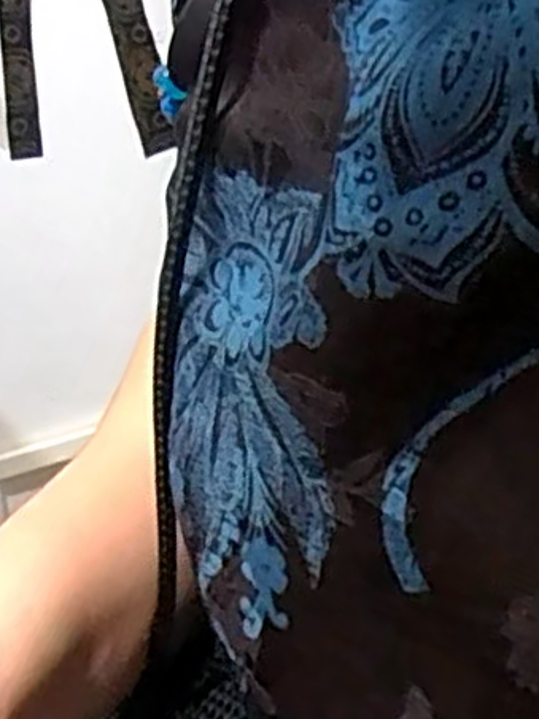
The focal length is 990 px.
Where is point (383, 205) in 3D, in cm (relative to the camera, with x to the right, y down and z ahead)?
(1.8, -2.4, 15.6)

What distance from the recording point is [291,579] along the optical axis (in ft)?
0.66

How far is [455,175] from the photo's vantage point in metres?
0.15

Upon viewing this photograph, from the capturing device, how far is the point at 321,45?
18.3cm

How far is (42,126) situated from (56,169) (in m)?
0.05

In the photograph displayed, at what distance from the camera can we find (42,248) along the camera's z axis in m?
1.05

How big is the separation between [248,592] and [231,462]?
0.03 m

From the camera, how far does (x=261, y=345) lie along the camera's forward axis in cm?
20.1

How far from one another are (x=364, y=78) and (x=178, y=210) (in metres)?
0.07

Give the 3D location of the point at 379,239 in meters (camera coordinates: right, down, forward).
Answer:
(0.017, -0.019, 0.158)

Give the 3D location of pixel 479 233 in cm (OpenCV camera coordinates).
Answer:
(3.1, -1.9, 14.8)

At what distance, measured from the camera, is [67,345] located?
1.10m

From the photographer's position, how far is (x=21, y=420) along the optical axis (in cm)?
108.7

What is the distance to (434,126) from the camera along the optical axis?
0.15 metres

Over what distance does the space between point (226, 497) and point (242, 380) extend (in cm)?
2.5

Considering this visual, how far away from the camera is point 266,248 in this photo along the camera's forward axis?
0.668 feet

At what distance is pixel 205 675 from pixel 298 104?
0.630 ft
